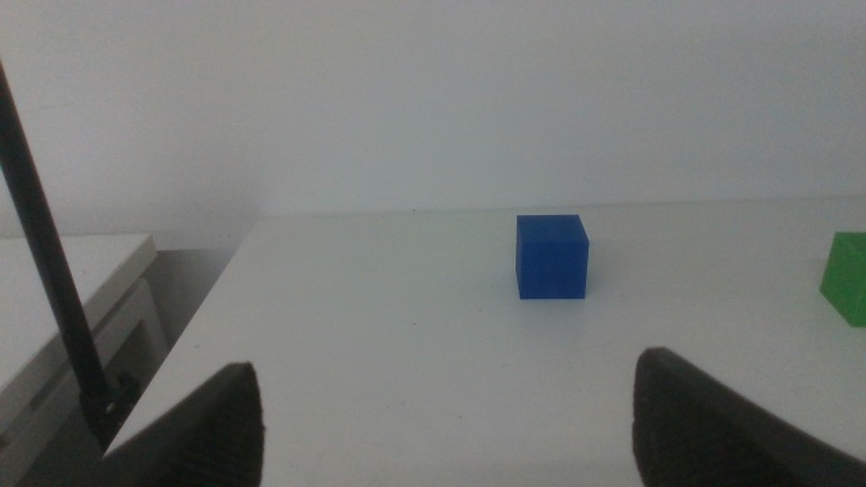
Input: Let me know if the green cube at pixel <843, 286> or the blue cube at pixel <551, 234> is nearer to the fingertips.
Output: The blue cube.
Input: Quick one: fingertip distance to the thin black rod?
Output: 40.2cm.
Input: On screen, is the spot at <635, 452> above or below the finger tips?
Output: Below.
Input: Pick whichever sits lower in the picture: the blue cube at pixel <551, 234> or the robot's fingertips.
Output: The robot's fingertips.
